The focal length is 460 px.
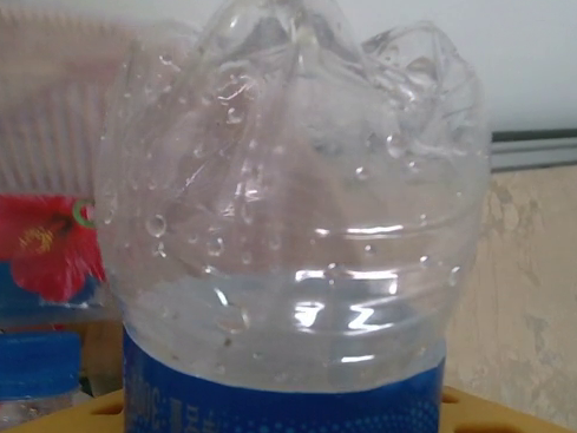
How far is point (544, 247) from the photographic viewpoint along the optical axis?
1.938ft

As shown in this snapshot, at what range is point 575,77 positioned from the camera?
64.7 centimetres

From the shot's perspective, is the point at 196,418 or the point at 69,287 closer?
the point at 196,418

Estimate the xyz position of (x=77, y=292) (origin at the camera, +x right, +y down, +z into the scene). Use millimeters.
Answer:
(-75, 27, 159)

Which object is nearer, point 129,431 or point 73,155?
point 129,431

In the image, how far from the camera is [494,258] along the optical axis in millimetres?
555

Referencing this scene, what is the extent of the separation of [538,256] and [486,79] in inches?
8.98

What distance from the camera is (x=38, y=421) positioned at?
0.233 feet

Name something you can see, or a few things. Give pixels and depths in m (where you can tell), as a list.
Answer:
- red-flower label [39, 241]: 0.155 m
- blue-capped bottle [15, 376]: 0.133 m
- clear blue-labelled bottle [292, 210]

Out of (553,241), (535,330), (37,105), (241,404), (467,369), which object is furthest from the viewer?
(553,241)

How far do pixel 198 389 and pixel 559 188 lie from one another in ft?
2.352

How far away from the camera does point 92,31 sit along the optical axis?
0.129m

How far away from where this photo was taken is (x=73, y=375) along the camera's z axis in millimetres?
143

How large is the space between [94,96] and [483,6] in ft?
1.462

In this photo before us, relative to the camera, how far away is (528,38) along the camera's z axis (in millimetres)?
537

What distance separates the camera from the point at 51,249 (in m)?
0.156

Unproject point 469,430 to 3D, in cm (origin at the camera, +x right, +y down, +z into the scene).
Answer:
(2.8, 3.3, 7.1)

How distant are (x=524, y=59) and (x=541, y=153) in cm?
16.5
